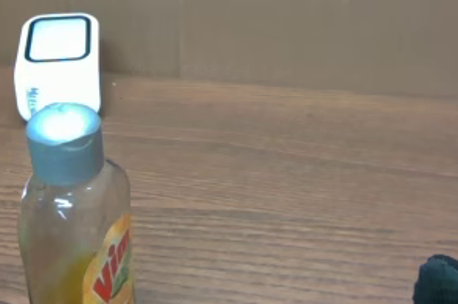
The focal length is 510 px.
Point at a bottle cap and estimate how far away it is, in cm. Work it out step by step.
Position in the image: (64, 135)
Endpoints: (61, 105), (69, 185)
Apparent span = √((69 − 61)² + (185 − 105)²) = 80 px
Physical span ≈ 3.4 cm
Depth = focal length × physical span / apparent span = 510 × 3.4 / 80 = 21.7 cm
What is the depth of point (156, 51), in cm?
65.7
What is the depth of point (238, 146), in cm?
50.2
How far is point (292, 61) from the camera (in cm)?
61.1
